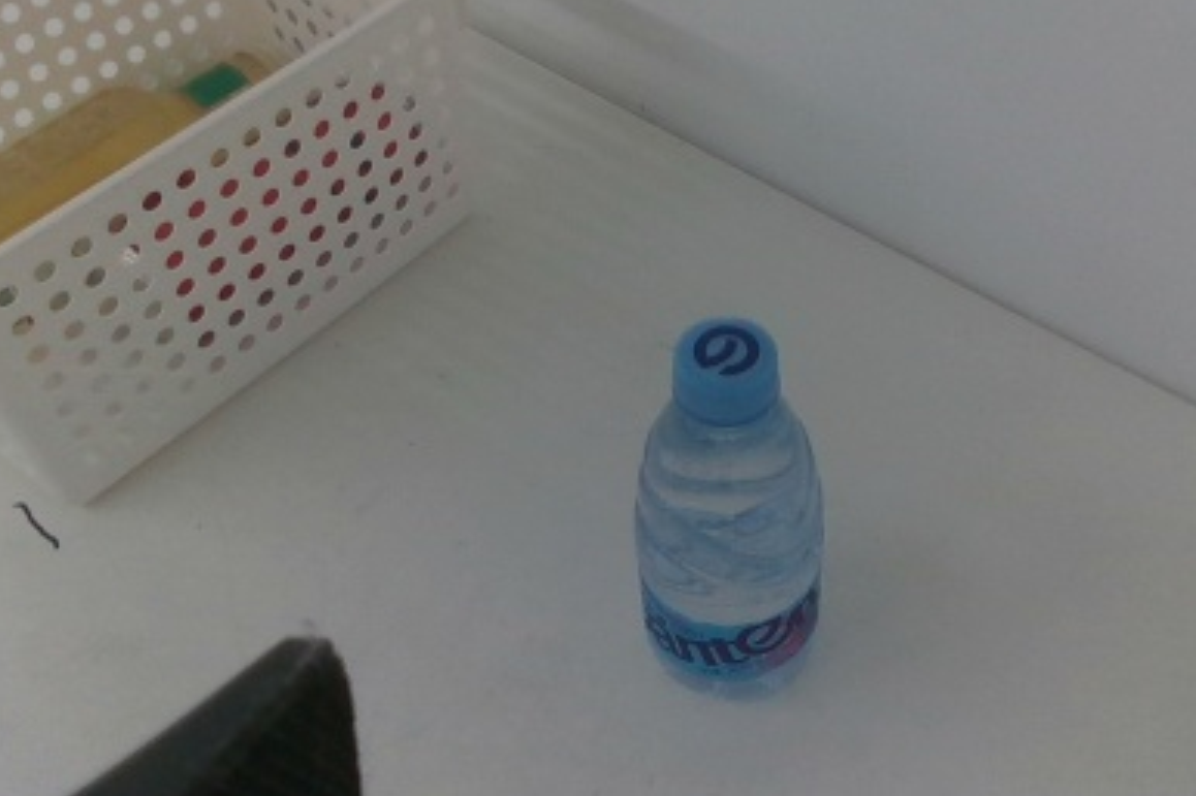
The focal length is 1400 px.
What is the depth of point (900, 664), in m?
0.52
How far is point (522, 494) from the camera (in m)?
0.57
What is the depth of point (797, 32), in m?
0.62
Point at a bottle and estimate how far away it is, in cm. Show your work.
Position in the image: (729, 494)
Opposite edges: (636, 507), (819, 507)
Apparent size = 819 - 636 = 183 px
True size ~ 5.8 cm
Distance from the camera = focal length * true size / apparent size = 1400 * 5.8 / 183 = 44.4 cm
